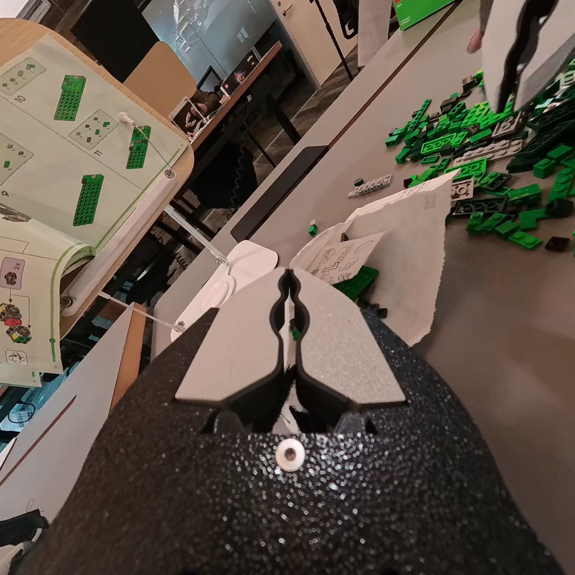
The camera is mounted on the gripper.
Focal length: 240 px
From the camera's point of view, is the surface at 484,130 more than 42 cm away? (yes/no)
no
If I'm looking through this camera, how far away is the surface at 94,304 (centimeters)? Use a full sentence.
The depth of the surface at 94,304 is 169.7 cm.
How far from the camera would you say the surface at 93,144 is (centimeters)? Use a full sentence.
The surface at 93,144 lies at roughly 28.8 cm from the camera.
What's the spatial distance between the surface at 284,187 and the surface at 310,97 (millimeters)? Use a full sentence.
From the surface at 284,187 to the surface at 310,97 it is 4194 mm.
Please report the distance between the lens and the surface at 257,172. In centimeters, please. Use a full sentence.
From the viewpoint of this photo, the surface at 257,172 is 339.0 cm away.
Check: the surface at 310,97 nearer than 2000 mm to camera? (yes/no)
no
